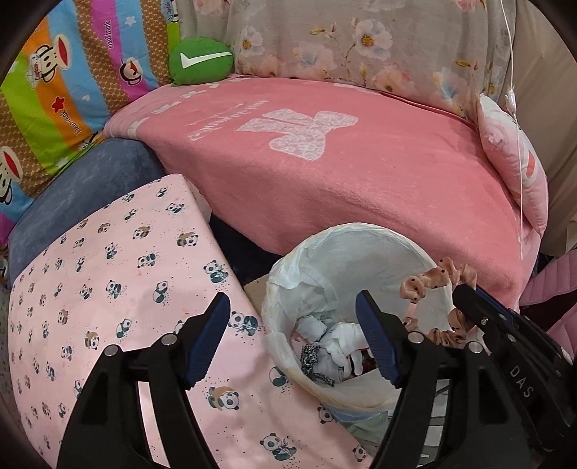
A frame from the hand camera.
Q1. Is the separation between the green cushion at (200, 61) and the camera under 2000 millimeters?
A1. Yes

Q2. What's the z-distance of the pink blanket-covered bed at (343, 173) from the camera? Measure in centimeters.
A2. 35.1 centimeters

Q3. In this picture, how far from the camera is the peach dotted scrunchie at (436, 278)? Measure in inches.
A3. 5.5 inches

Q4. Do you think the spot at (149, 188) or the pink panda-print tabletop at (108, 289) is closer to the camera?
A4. The pink panda-print tabletop at (108, 289)

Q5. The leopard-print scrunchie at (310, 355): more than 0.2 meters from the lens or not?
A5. Yes

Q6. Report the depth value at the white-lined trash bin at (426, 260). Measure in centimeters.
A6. 27.4 centimeters

